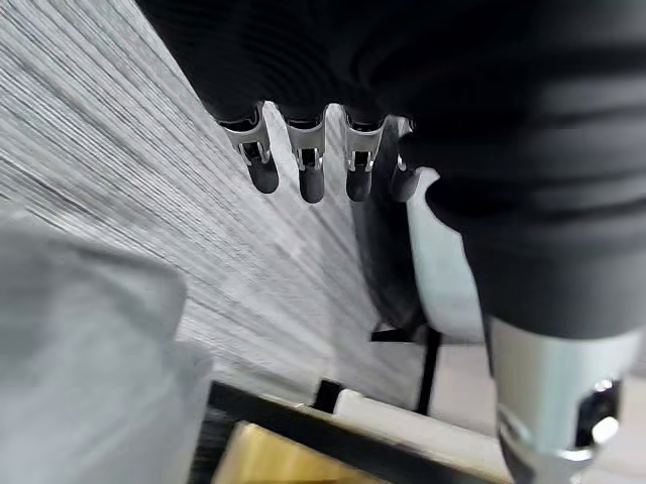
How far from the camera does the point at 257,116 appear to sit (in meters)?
0.122

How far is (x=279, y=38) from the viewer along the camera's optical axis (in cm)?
6.4

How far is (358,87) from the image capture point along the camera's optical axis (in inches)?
2.76

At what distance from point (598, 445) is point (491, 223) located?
0.170ft

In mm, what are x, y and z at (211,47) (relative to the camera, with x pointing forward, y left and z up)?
(71, 26, 47)

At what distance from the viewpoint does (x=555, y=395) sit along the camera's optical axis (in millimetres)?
62

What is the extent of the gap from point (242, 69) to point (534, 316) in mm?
82

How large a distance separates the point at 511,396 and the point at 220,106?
0.108 metres

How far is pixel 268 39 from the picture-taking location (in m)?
0.065

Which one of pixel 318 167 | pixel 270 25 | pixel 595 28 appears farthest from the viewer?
pixel 318 167

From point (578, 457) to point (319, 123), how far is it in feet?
0.456

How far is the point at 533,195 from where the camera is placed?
4.9cm

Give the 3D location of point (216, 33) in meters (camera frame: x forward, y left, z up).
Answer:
(0.067, 0.024, 0.048)

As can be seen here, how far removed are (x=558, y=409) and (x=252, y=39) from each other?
0.097m

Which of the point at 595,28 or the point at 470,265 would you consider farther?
the point at 470,265

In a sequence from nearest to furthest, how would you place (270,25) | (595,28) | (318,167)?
(595,28), (270,25), (318,167)

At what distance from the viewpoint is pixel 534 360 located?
0.201ft

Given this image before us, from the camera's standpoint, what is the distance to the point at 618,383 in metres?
0.059

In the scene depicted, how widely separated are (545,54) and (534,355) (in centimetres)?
5.1

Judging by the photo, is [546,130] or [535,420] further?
[535,420]

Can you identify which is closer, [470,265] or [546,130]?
[546,130]

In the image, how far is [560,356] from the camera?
0.191 ft

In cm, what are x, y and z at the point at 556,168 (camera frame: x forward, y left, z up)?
(4.6, -3.3, 1.3)
